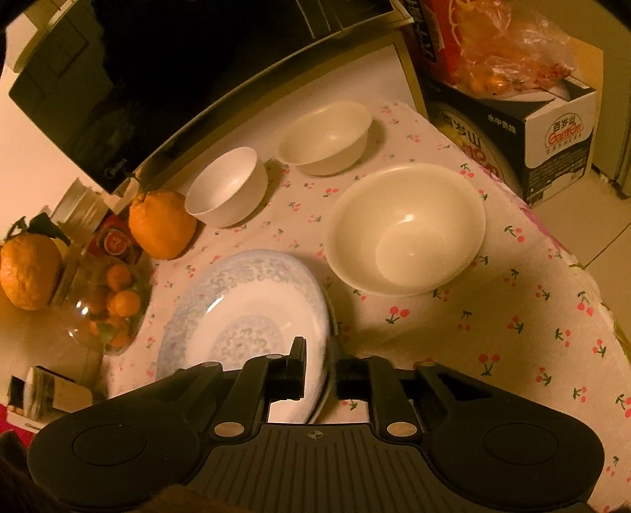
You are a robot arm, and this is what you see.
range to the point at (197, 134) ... 34 centimetres
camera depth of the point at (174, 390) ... 7 centimetres
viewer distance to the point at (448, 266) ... 19 centimetres
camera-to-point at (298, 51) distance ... 25 centimetres
